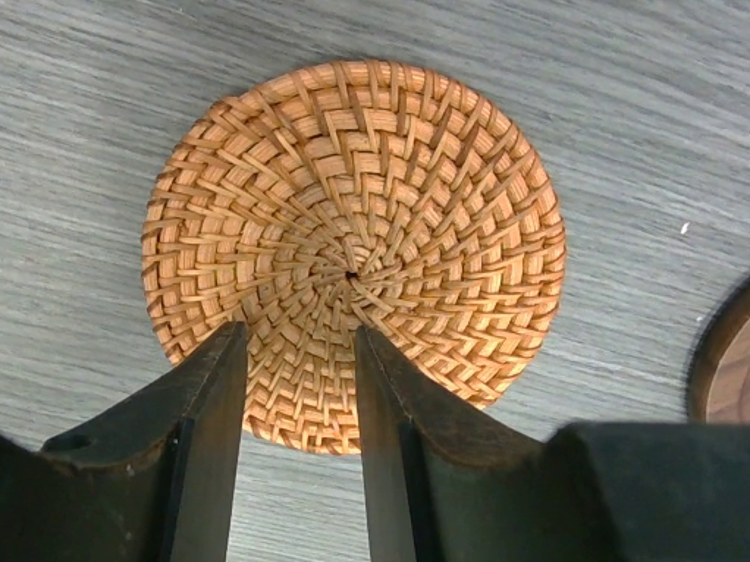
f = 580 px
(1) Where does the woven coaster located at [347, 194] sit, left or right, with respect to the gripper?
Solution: right
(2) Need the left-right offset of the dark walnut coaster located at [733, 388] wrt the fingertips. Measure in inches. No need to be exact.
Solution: right by 5
